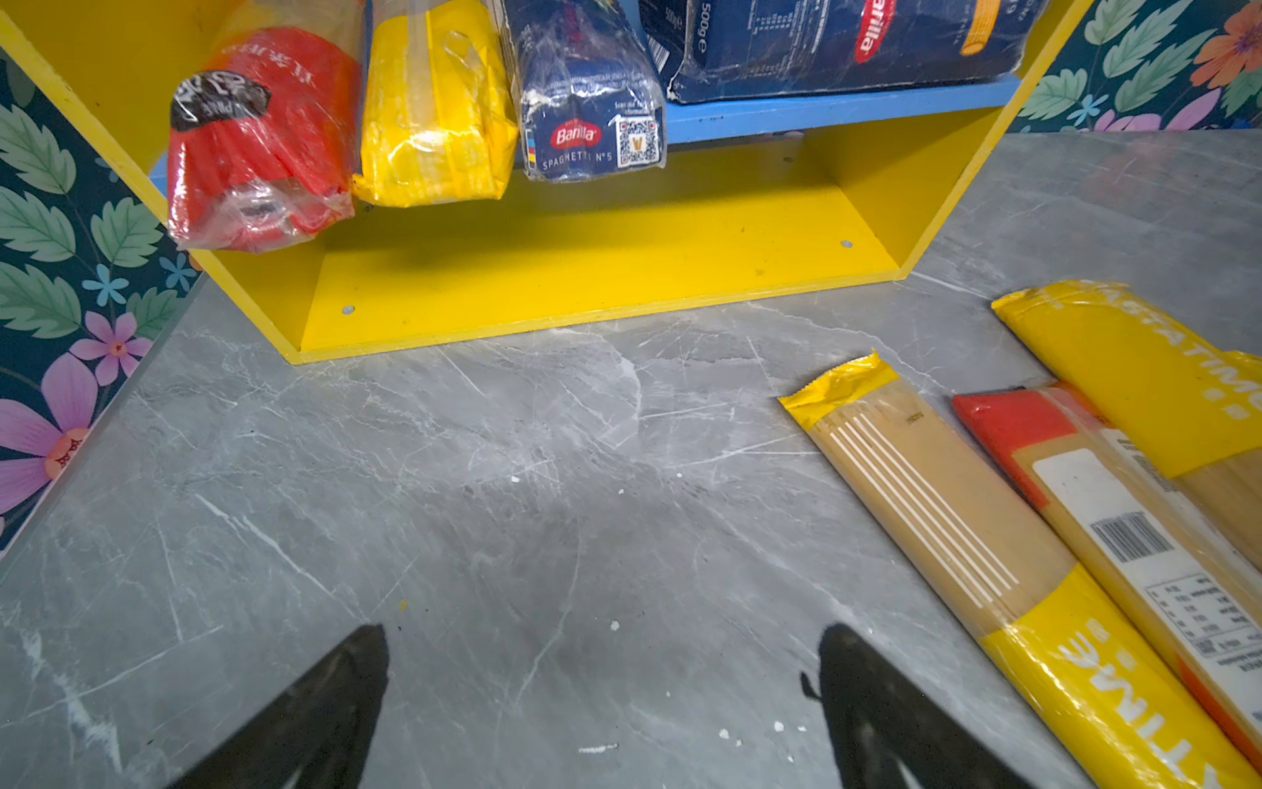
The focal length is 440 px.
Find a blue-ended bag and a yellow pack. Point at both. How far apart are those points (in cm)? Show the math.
Blue-ended bag: at (589, 96), depth ≈ 18.7 cm
Yellow pack: at (1084, 335), depth ≈ 31.0 cm
Gap across the image ≈ 35.4 cm
Depth gap = 31.0 − 18.7 = 12.3 cm
Straight-line distance = √(gap across the image² + depth gap²) = √(35.4² + 12.3²) = 37.5 cm
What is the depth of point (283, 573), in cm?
26.2
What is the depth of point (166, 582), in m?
0.261
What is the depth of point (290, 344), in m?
0.328
